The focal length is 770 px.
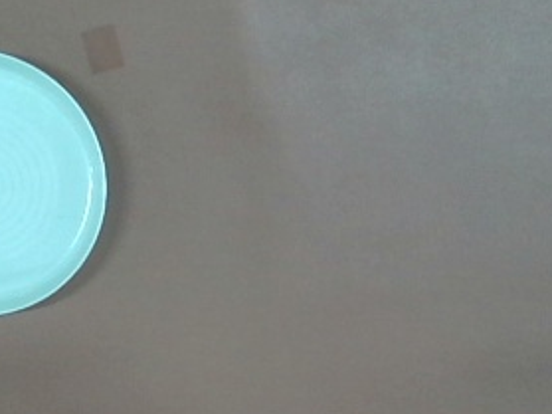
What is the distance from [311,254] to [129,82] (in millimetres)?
179

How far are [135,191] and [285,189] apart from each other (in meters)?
0.108

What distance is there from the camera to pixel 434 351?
579 millimetres

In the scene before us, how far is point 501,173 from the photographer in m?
0.579

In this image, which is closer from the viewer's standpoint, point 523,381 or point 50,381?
point 50,381

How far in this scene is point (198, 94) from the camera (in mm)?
556

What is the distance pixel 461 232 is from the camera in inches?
22.76

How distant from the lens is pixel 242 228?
1.844 ft

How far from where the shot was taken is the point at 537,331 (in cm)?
58.6

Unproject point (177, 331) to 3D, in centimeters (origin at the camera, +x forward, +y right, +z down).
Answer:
(55.9, -7.4, 9.2)

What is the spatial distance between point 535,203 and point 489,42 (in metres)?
0.118

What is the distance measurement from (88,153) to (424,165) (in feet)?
0.788

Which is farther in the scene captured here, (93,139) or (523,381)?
(523,381)

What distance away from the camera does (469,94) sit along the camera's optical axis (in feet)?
1.889

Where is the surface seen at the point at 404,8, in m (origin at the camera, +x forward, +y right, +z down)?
(0.570, 0.087, -0.135)

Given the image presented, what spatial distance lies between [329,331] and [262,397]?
7.0cm

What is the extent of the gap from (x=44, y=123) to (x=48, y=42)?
0.184 ft

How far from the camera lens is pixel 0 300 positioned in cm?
53.9

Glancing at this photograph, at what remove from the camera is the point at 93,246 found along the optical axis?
21.69 inches

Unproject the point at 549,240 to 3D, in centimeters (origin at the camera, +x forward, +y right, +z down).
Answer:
(58.4, 19.7, 2.7)
